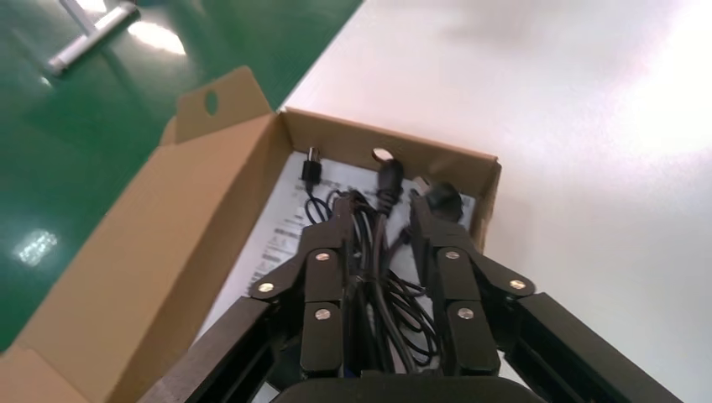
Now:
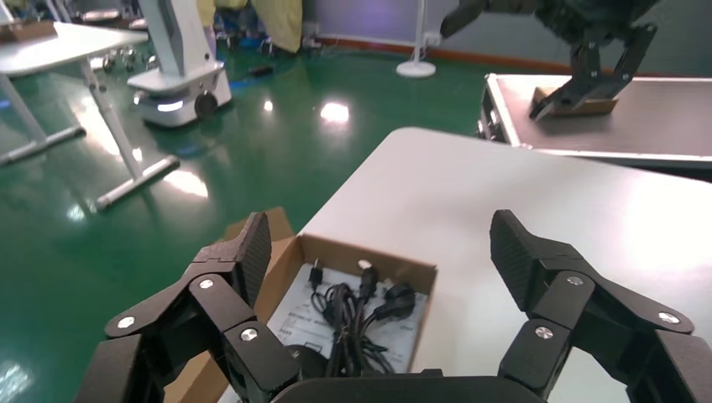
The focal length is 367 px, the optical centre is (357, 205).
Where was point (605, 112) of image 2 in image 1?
out of view
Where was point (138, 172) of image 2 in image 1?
[90, 25]
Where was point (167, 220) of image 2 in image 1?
[138, 85]
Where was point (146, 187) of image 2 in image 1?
[105, 44]
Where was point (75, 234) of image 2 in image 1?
[33, 106]
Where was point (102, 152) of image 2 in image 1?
[40, 1]
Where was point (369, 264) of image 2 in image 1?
[389, 154]
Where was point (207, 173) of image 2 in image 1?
[178, 23]
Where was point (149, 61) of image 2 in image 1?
out of view
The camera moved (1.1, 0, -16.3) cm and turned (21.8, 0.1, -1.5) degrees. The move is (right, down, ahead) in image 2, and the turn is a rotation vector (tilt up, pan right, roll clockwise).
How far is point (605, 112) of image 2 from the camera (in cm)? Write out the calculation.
Match in image 1: out of view, so can't triangulate
Estimated depth ≈ 137.6 cm
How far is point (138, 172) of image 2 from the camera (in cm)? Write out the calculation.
Match in image 1: (90, 25)
Lens distortion: small
Without the rotation = (90, 25) rotated by (-21.8, -0.1, 1.5) degrees = (119, 171)
Parallax in x = 119 − 138 = -19 px
Pixels from centre = 119 − 357 = -238 px
Depth = (focal length × move right − pixels from centre × move ahead) / parallax = (367 × 1.1 − (-238) × (-16.3)) / (-19) = (403.7 − 3879.4) / (-19) = -3475.7 / (-19) = 182.9 cm
